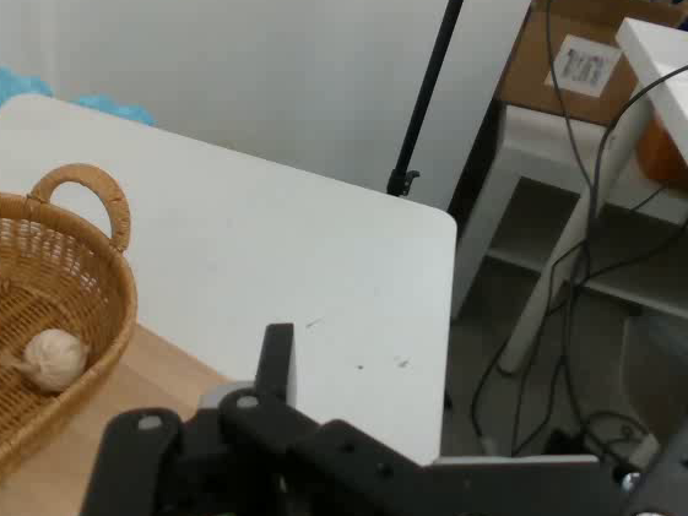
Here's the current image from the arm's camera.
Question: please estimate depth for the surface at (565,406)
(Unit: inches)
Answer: 64.7

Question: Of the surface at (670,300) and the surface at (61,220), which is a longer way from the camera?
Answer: surface at (670,300)

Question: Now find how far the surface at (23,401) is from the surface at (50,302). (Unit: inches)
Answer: 4.3

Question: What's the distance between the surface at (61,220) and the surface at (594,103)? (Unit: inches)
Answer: 45.1

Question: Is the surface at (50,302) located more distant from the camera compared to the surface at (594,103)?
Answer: no

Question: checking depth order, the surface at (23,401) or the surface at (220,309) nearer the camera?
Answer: surface at (23,401)

